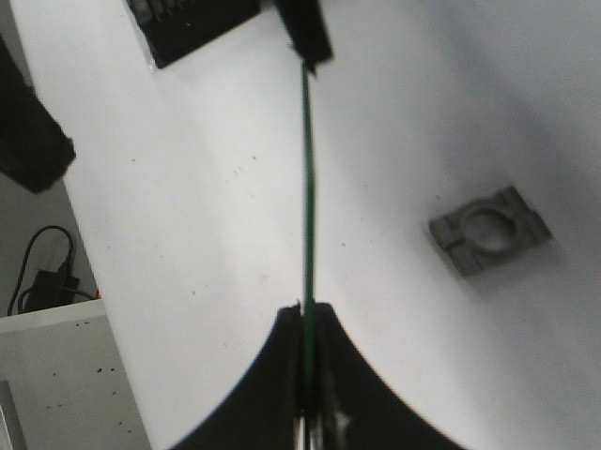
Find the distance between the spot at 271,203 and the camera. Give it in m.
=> ~0.312m
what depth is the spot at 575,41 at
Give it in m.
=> ~0.297m
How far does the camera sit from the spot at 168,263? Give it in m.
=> ~0.316m
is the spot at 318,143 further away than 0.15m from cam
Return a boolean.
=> true
